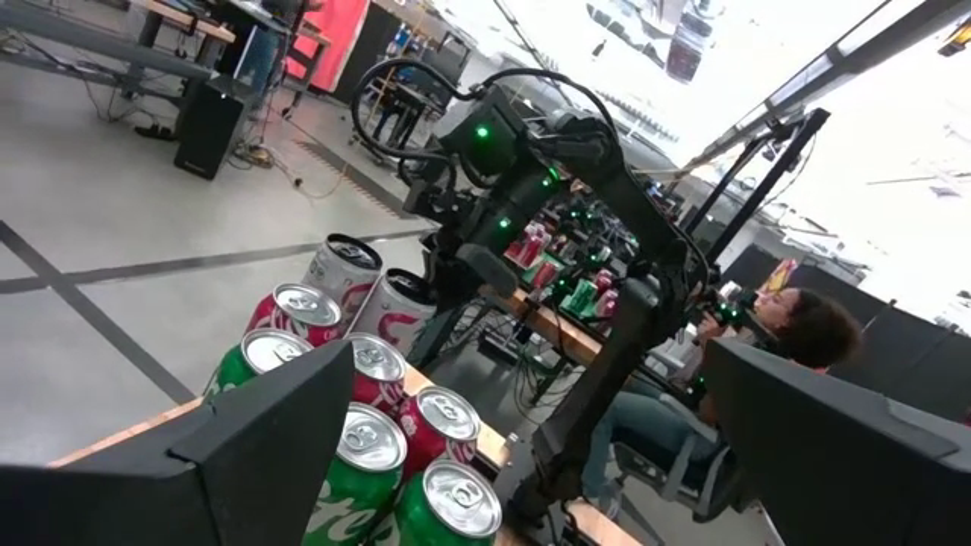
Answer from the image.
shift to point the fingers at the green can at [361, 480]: left 8.1cm, then down 14.2cm
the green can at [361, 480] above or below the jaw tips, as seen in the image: below
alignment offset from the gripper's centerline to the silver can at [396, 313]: left 9.0cm, then down 11.8cm
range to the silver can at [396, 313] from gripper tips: 32.6cm
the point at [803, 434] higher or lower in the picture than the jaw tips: lower
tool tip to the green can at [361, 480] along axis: 11.9cm
